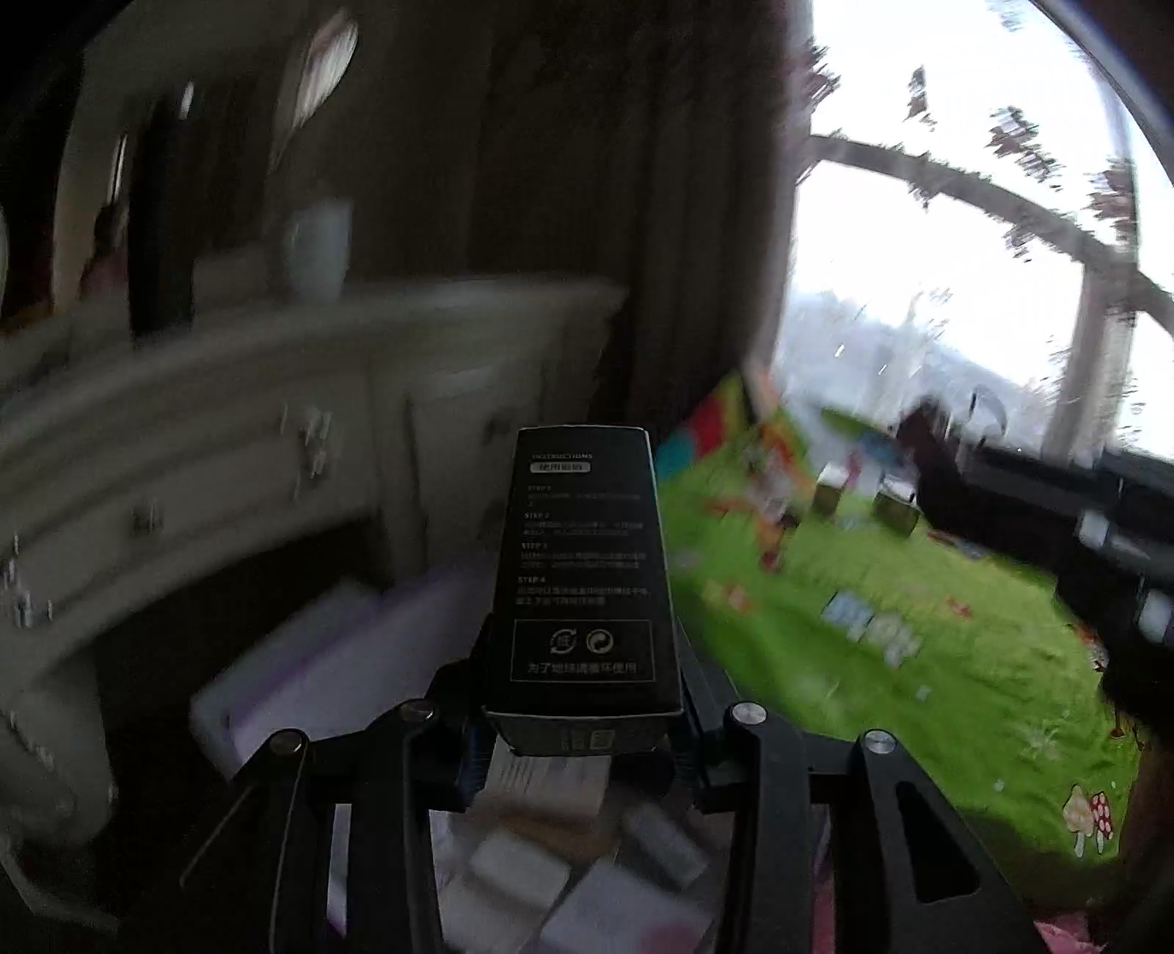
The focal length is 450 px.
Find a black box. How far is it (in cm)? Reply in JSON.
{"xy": [584, 580], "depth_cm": 9.8}
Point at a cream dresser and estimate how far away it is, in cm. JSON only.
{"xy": [221, 412], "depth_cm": 26.5}
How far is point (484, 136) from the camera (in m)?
0.65
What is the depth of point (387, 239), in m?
0.67
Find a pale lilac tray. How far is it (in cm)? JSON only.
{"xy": [309, 676], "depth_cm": 25.2}
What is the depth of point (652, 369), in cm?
60.3
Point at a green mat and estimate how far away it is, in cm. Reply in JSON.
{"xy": [881, 624], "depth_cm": 32.9}
